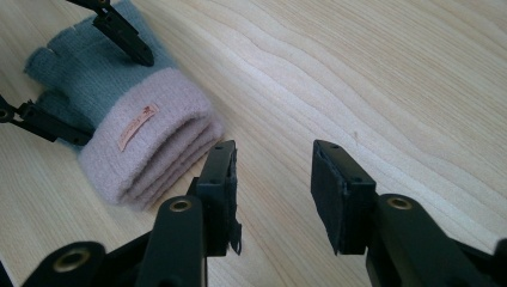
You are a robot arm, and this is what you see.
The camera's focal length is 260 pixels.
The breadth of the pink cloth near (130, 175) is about 5.7 centimetres.
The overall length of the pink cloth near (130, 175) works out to 8.0 centimetres.
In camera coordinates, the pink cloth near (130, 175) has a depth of 13.9 centimetres.
